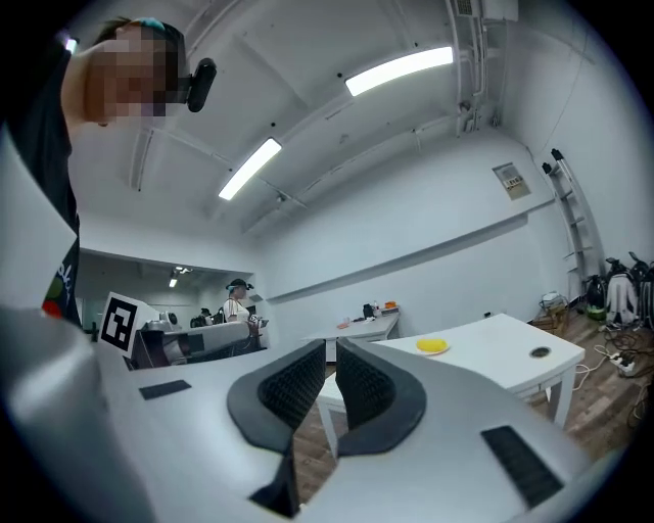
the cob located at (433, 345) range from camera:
0.51 metres.
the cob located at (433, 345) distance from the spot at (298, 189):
2.97 metres.
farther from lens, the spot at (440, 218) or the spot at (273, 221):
The spot at (273, 221).
